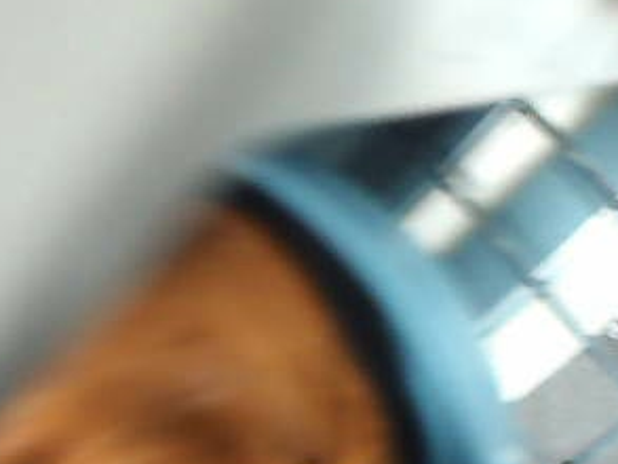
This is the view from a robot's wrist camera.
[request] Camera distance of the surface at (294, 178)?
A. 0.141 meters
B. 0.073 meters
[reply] A. 0.141 meters
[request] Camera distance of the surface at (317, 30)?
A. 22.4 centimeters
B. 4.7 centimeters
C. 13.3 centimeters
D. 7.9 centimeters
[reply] D. 7.9 centimeters
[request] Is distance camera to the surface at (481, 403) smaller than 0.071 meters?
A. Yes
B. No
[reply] B. No
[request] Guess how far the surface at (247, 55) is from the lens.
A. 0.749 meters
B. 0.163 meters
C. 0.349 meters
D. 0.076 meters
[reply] D. 0.076 meters
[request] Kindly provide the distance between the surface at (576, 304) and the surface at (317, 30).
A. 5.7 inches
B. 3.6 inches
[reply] A. 5.7 inches
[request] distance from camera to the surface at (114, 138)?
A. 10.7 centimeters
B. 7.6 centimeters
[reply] B. 7.6 centimeters
